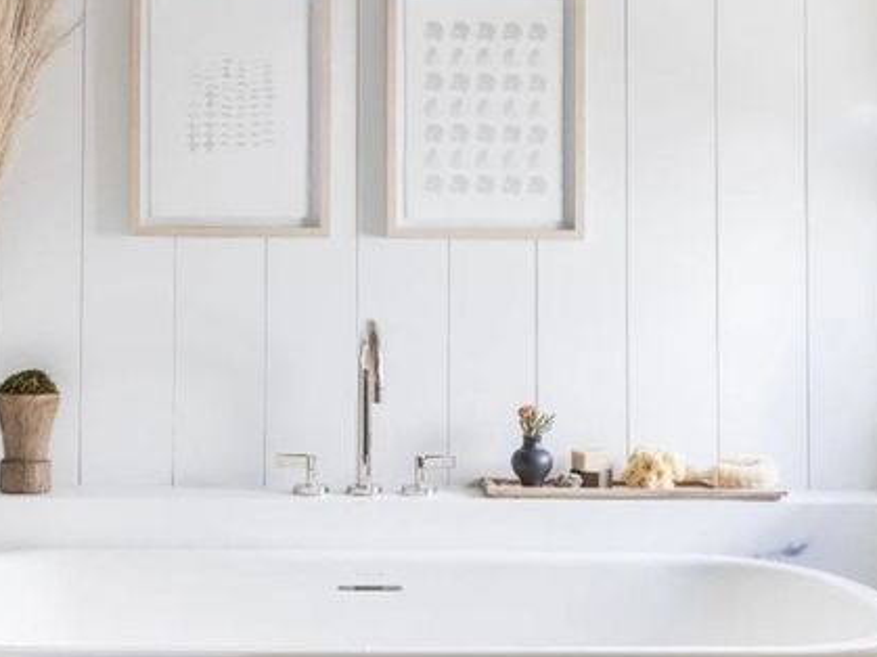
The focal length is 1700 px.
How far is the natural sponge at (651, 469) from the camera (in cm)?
344.5
